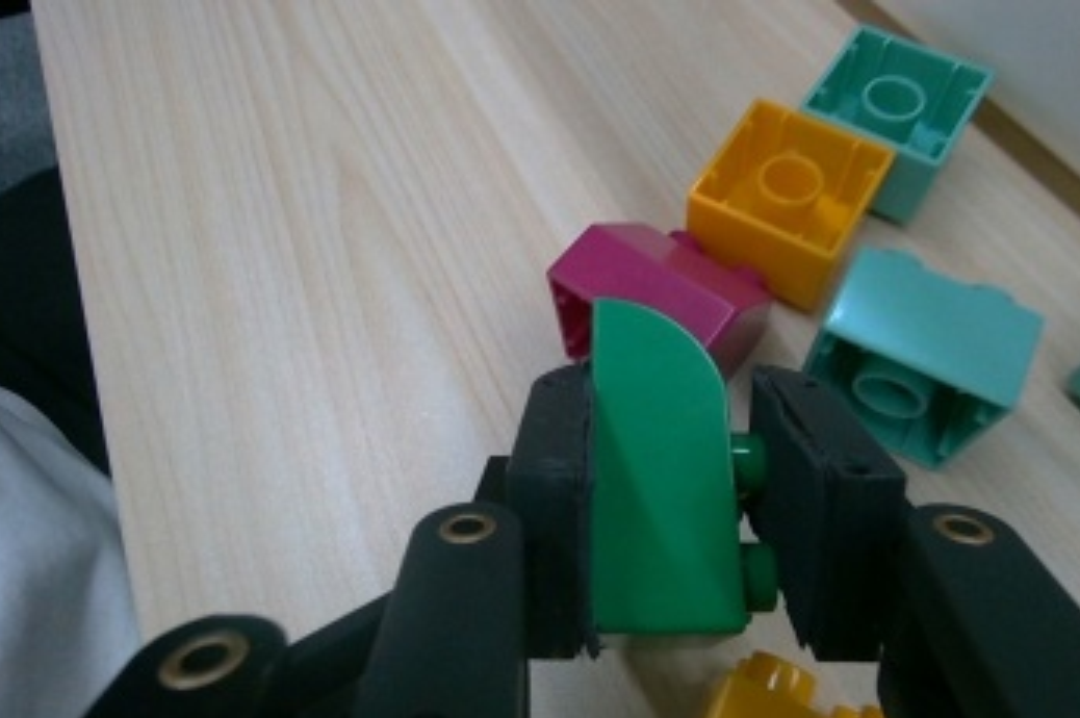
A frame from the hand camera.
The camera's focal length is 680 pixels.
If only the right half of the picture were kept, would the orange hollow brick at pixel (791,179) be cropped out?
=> no
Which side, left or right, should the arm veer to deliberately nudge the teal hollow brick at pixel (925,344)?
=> right
